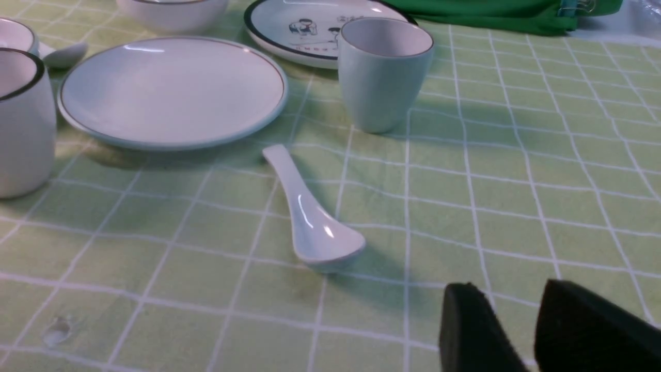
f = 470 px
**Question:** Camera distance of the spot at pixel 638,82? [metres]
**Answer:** Its depth is about 0.524 metres.

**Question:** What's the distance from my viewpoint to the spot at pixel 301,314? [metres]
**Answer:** Around 0.260 metres.

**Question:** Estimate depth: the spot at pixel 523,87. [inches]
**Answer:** Maybe 19.2 inches.

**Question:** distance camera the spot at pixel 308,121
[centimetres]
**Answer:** Its depth is about 40.4 centimetres.

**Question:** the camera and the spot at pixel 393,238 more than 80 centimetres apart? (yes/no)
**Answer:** No

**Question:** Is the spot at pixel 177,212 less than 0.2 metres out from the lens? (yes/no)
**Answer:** No

